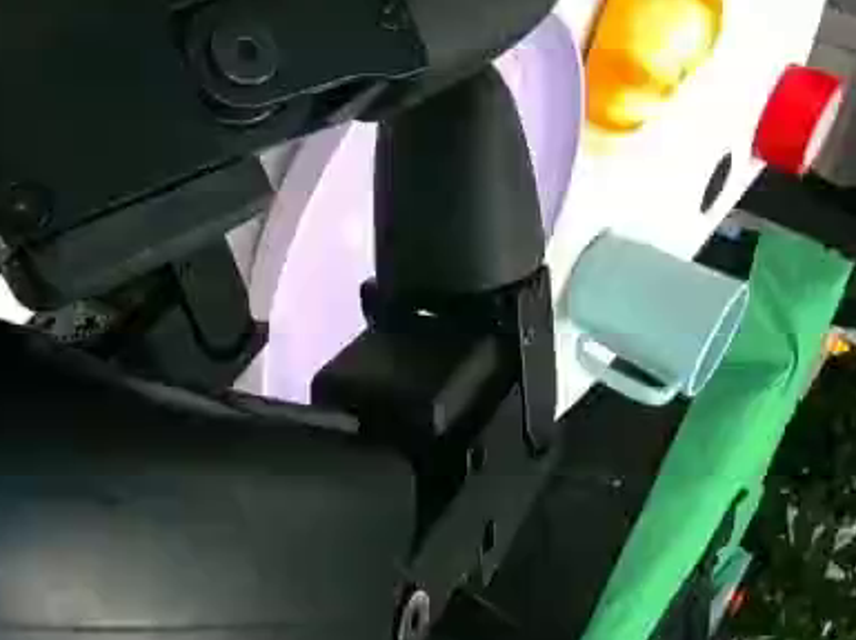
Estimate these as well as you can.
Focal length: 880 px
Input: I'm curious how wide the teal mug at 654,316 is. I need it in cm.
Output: Approximately 11.1 centimetres.
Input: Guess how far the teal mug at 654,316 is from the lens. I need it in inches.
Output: Approximately 20.5 inches.
